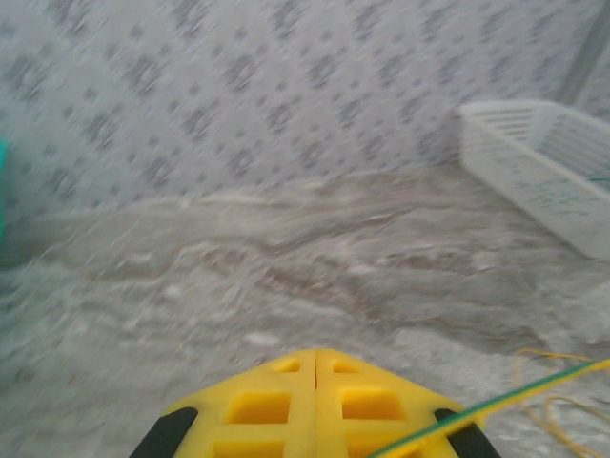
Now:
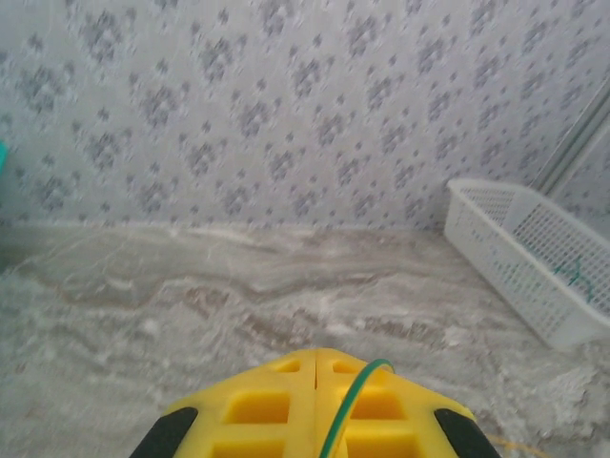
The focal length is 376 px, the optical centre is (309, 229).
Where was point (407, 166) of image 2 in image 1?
[411, 98]
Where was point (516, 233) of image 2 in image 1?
[540, 150]
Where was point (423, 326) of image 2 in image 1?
[449, 255]
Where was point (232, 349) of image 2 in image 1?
[255, 302]
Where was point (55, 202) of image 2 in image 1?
[66, 192]
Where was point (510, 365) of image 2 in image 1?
[547, 281]
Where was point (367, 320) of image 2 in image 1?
[389, 257]
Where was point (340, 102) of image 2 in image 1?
[326, 39]
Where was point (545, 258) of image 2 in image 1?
[576, 170]
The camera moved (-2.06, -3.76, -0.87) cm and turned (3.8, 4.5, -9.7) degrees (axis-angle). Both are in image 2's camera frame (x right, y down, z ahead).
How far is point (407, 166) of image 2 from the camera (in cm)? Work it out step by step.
In image 1: (411, 98)
Lens distortion: small
With the camera's turn undone = (411, 98) rotated by (-3.8, -4.5, 9.7) degrees = (396, 143)
Parallax in y = 143 − 166 = -23 px
Pixels from centre = 143 − 229 = -86 px
Depth = (focal length × move down − pixels from centre × move ahead) / parallax = (376 × (-3.76) − (-86) × (-0.87)) / (-23) = (-1413.76 − 74.82) / (-23) = -1488.58 / (-23) = 64.7 cm
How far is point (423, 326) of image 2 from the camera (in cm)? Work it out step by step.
In image 1: (449, 255)
Lens distortion: small
With the camera's turn undone = (449, 255) rotated by (-3.8, -4.5, 9.7) degrees = (409, 300)
Parallax in y = 300 − 326 = -26 px
Pixels from centre = 300 − 229 = 71 px
Depth = (focal length × move down − pixels from centre × move ahead) / parallax = (376 × (-3.76) − 71 × (-0.87)) / (-26) = (-1413.76 − (-61.77)) / (-26) = -1351.99 / (-26) = 52.0 cm
